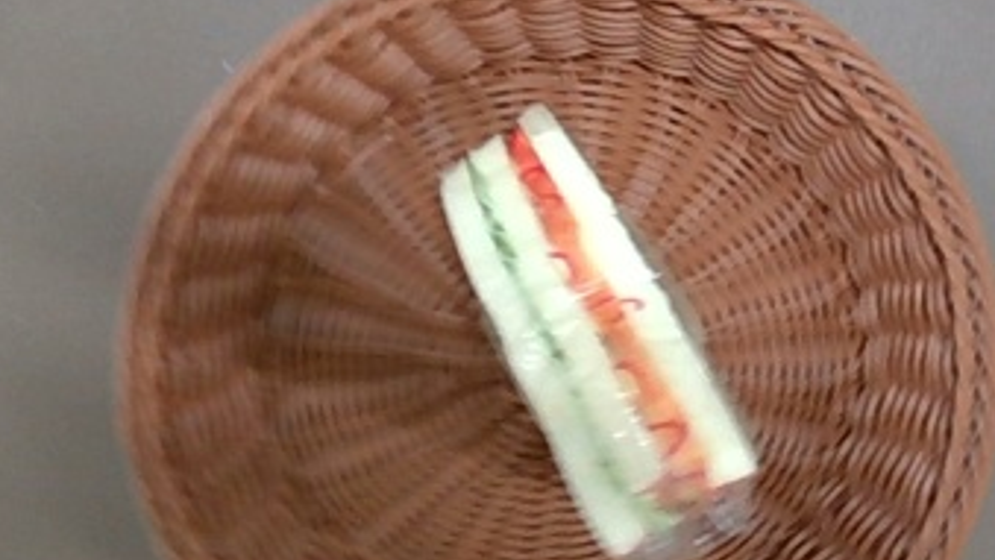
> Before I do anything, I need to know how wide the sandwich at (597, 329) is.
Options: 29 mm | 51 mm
51 mm
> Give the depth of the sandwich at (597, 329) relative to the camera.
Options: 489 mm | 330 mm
330 mm
